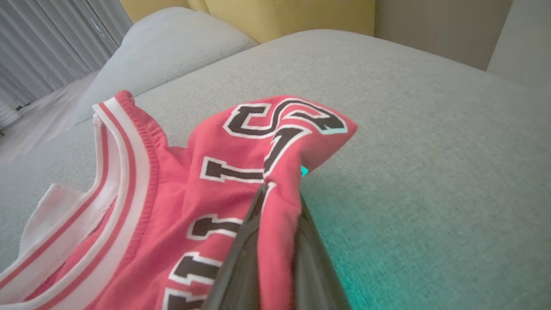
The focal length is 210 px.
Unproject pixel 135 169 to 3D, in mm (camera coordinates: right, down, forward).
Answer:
(-90, -2, 135)

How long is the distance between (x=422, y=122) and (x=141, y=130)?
0.219 m

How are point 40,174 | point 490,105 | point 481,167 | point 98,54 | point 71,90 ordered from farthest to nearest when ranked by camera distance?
1. point 98,54
2. point 71,90
3. point 40,174
4. point 490,105
5. point 481,167

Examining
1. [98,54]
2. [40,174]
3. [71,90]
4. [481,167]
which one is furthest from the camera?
[98,54]

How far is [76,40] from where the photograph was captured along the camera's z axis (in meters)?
2.587

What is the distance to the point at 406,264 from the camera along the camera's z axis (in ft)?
0.359

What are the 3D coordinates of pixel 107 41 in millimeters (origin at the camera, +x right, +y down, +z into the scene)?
(-2234, -1747, 2714)

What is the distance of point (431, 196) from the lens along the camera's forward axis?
0.130 metres

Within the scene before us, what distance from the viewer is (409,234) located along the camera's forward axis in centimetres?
11.9

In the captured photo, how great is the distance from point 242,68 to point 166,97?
12.5 centimetres

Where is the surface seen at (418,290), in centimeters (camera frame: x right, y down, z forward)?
(7.0, 5.8, 10.1)

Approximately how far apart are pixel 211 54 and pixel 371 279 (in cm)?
61.5

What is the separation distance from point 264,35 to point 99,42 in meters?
3.402

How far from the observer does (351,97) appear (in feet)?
0.707

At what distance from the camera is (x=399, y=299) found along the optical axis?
3.97 inches

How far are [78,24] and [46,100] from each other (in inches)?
43.07

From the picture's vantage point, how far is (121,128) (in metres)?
0.149

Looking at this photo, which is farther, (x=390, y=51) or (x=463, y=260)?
(x=390, y=51)

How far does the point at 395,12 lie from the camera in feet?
1.773

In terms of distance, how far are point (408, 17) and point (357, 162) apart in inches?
23.53

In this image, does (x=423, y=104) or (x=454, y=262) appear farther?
(x=423, y=104)

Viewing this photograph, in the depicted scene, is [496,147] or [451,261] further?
[496,147]

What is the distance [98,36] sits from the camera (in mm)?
2650
